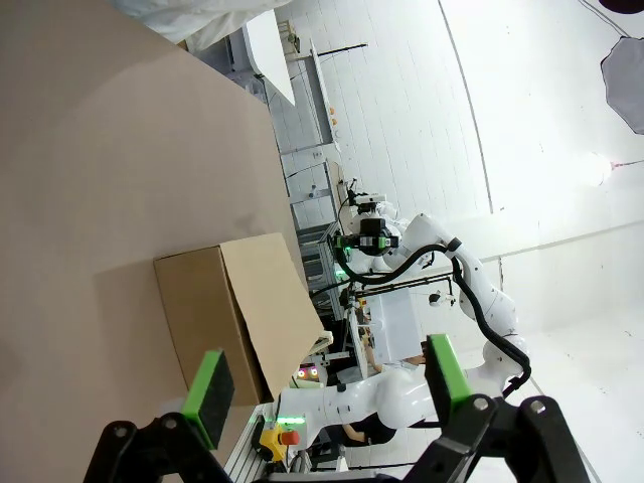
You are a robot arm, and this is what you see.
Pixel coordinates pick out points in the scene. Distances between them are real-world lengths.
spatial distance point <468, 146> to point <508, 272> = 1.6 m
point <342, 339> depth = 2.8 m
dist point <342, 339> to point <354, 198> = 1.1 m
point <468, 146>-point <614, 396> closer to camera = point <614, 396>
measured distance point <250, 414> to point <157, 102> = 0.5 m
